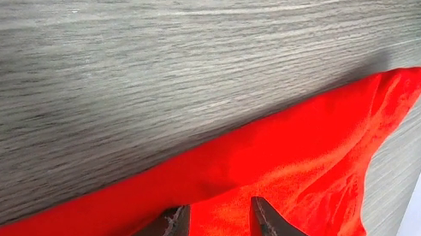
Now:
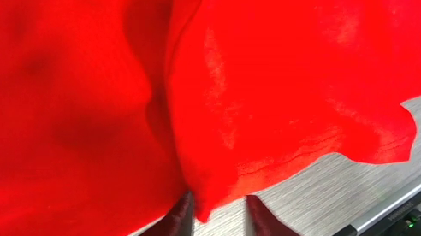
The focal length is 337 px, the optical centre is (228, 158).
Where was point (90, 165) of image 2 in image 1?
out of view
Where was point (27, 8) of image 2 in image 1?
out of view
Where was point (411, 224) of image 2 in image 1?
out of view
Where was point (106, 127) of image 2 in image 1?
out of view
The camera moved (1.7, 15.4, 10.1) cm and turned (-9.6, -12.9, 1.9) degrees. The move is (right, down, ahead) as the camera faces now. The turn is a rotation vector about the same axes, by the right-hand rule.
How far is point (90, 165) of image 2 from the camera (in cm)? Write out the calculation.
Same point in image 1: out of view, so can't triangulate
Depth ≈ 12.5 cm
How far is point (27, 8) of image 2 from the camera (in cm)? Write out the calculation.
Same point in image 1: out of view, so can't triangulate
Depth ≈ 9.0 cm
